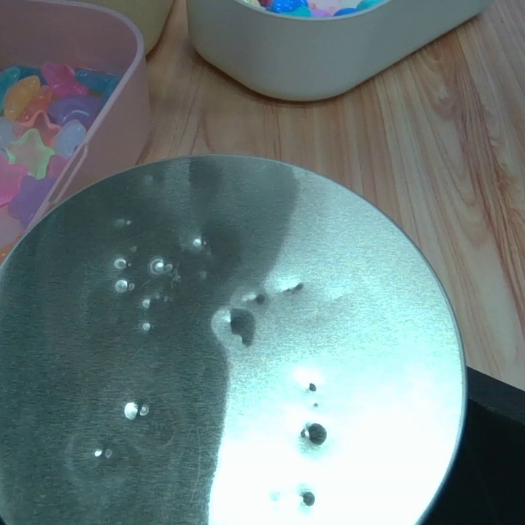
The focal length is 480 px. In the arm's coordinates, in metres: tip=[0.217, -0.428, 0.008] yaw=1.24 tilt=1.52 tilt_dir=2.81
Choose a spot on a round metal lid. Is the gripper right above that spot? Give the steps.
Round metal lid: at (212, 367)
Going straight down, the gripper lands at: (208, 327)
Error right in the picture ≈ 0.004 m
Error up in the picture ≈ -0.043 m
Picture right, in the arm's axes = (cos(yaw), sin(yaw)) = (cos(1.24), sin(1.24)) = (0.325, 0.946)
Picture up, in the arm's axes = (-sin(yaw), cos(yaw)) = (-0.946, 0.325)
Move = error right · picture right + error up · picture up = 0.004 · (0.325, 0.946) + (-0.043) · (-0.946, 0.325) = (0.042, -0.010) m
New position = tip + move = (0.217, -0.428) + (0.042, -0.010) = (0.259, -0.438) m
Length of the move = √(0.042² + (-0.010)²) = 0.043 m
Lined up (within 0.02 m)? 0.043 ≥ 0.02, so no
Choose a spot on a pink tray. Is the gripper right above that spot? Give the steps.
Pink tray: at (11, 31)
Going straight down, the gripper lands at: (208, 327)
Error right in the picture ≈ -0.089 m
Error up in the picture ≈ 0.135 m
Picture right, in the arm's axes = (cos(yaw), sin(yaw)) = (cos(1.24), sin(1.24)) = (0.325, 0.946)
Picture up, in the arm's axes = (-sin(yaw), cos(yaw)) = (-0.946, 0.325)
Move = error right · picture right + error up · picture up = -0.089 · (0.325, 0.946) + 0.135 · (-0.946, 0.325) = (-0.157, -0.040) m
New position = tip + move = (0.217, -0.428) + (-0.157, -0.040) = (0.060, -0.468) m
Length of the move = √((-0.157)² + (-0.040)²) = 0.162 m
Lined up (within 0.02 m)? 0.162 ≥ 0.02, so no
